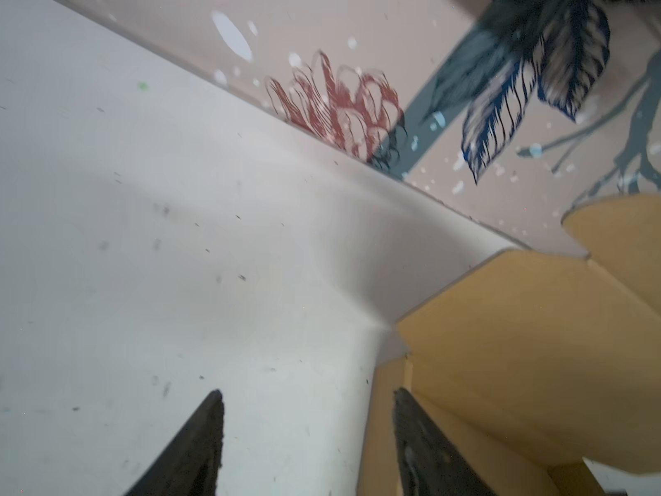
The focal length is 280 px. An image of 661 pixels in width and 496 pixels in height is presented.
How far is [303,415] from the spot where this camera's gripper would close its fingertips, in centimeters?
18.7

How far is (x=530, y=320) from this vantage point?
231 mm

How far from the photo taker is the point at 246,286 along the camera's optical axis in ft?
0.91

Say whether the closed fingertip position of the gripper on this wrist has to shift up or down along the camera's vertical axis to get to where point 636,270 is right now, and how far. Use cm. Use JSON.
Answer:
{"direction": "up", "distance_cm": 3.6}

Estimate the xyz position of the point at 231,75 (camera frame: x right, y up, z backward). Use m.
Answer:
(-0.153, 0.248, -0.411)

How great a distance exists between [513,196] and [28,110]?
2.508 ft

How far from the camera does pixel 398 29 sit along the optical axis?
381mm

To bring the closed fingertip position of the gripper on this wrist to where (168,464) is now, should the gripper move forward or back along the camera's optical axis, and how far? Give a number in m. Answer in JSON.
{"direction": "back", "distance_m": 0.032}

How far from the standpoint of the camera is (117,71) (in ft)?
1.00

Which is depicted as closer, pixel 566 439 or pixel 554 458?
pixel 566 439

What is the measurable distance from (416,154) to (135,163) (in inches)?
17.79

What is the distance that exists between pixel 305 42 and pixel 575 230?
377 millimetres

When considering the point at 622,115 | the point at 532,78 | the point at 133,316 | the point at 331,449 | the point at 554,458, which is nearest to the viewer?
the point at 133,316

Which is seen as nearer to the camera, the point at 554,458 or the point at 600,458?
the point at 600,458

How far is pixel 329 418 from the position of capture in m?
0.27

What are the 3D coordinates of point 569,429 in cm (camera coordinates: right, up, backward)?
(24.7, -17.6, -31.8)

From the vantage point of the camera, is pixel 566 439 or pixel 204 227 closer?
pixel 204 227

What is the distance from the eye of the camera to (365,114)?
0.47 m

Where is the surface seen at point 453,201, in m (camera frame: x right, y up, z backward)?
(0.259, 0.094, -0.622)

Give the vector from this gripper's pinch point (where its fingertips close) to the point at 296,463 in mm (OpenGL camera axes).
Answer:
(-21, -120, -141)

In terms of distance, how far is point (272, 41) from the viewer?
0.38m

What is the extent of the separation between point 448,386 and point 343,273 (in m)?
0.16

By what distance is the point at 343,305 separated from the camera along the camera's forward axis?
33.3 cm

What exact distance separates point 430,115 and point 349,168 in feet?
0.52

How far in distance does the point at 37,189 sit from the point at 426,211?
526 millimetres

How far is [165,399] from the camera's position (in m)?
0.20

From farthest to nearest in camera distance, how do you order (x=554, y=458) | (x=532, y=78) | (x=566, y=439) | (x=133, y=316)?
(x=532, y=78), (x=554, y=458), (x=566, y=439), (x=133, y=316)
